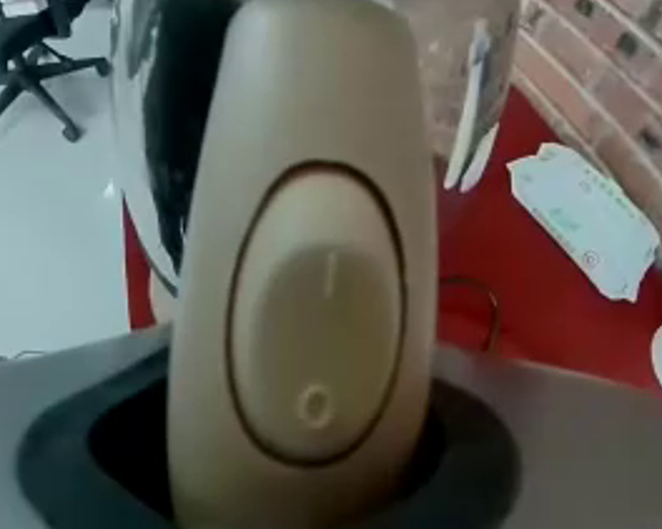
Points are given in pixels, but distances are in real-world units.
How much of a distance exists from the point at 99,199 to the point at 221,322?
1270 mm

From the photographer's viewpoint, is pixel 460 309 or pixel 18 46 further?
pixel 18 46

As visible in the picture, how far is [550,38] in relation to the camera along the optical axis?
48.3 cm

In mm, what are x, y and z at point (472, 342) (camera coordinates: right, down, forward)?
(134, 78, 376)

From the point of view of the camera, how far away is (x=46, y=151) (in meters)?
1.089

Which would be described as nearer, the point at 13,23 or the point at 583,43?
the point at 583,43

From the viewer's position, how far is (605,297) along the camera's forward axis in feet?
1.403

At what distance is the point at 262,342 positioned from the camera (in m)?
0.061

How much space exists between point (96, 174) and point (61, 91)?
502 mm

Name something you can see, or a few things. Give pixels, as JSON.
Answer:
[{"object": "beige handle", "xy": [307, 299]}]

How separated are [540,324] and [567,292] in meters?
0.061

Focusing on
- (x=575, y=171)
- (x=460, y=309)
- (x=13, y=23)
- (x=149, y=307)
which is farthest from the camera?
(x=13, y=23)

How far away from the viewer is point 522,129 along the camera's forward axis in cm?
52.9

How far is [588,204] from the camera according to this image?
1.350ft

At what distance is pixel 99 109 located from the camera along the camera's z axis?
3.971 ft

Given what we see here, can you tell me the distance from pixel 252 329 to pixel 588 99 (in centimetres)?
61.5

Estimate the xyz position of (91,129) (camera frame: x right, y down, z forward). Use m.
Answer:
(-0.895, -0.455, 1.171)

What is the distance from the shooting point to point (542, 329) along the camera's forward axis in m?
0.395
